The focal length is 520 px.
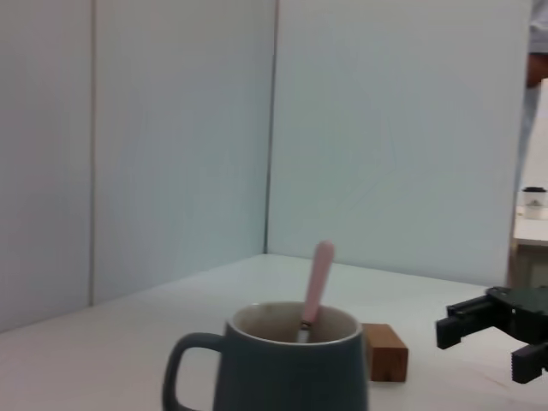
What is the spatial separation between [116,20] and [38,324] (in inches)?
13.95

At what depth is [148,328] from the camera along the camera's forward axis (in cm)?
55.9

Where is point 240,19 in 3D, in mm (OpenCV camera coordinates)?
(-45, -304, 847)

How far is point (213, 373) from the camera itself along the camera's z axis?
452 millimetres

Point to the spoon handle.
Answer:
(318, 277)

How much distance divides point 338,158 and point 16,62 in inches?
21.89

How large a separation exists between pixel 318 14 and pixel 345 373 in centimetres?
77.6

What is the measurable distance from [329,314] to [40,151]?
0.369 m

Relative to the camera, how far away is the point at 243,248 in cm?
92.6

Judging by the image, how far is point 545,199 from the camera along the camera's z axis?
1747mm

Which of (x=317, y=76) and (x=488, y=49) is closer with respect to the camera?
(x=488, y=49)

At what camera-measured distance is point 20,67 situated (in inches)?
20.21

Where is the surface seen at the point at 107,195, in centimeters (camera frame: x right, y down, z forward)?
(-19.2, -1.4, 62.7)

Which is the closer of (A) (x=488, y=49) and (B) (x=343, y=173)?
(A) (x=488, y=49)

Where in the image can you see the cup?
(288, 359)

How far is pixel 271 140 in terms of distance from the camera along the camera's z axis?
3.215ft

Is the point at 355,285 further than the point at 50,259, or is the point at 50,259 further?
the point at 355,285

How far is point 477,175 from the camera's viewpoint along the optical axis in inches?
32.20

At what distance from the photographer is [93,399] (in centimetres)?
39.8
